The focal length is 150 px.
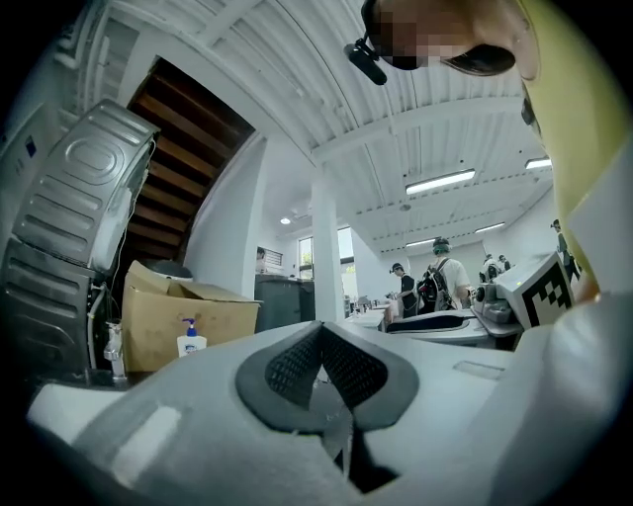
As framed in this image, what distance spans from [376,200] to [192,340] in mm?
3222

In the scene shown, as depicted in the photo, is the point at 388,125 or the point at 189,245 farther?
the point at 189,245

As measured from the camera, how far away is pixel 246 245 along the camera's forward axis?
939mm

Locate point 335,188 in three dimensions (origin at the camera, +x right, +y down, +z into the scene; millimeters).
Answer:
(286, -1009, 2286)

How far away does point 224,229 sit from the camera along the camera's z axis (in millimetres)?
1210

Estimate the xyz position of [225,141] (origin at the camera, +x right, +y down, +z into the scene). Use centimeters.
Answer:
(-101.4, -119.4, 125.8)

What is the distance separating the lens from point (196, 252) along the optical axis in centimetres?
155.4

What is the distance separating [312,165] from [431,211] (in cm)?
327.4

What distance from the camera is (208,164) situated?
1.319 meters

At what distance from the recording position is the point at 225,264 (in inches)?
40.74

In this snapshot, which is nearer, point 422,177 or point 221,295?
point 221,295

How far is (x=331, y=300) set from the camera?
143.3cm

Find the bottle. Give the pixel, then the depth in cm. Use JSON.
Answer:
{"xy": [190, 340], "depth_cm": 32.2}

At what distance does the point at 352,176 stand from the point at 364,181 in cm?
25.1

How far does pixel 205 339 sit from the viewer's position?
1.209 ft

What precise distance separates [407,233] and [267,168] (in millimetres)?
4432

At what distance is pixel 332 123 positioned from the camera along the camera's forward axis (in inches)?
53.94

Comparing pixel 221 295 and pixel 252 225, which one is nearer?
pixel 221 295
